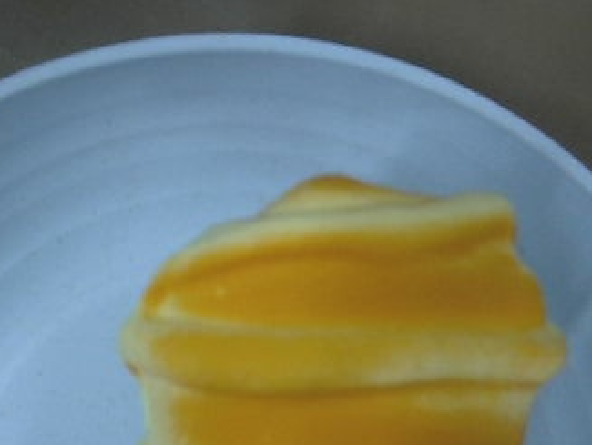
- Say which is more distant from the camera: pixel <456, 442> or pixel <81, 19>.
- pixel <81, 19>
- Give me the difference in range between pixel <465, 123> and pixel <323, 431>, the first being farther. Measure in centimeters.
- 5.4 cm
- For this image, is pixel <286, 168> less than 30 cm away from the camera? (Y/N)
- Y
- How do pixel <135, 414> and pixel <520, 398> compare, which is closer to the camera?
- pixel <520, 398>
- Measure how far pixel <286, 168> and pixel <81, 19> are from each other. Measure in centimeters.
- 5.2 cm
